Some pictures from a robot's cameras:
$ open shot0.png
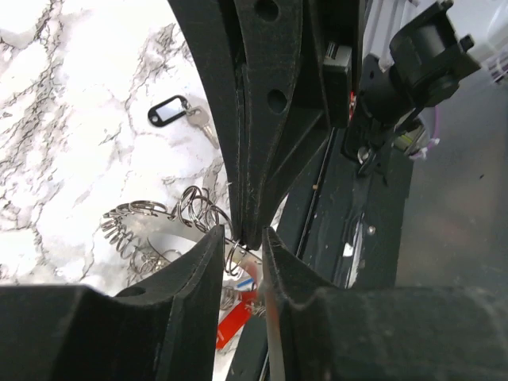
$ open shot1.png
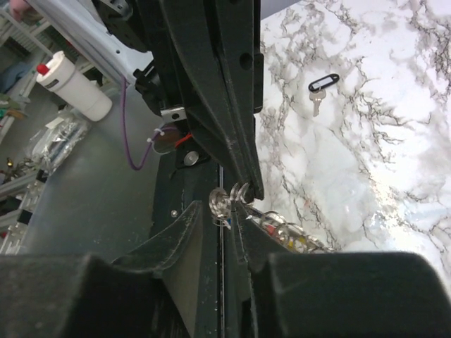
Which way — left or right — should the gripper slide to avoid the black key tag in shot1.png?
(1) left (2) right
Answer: (1) left
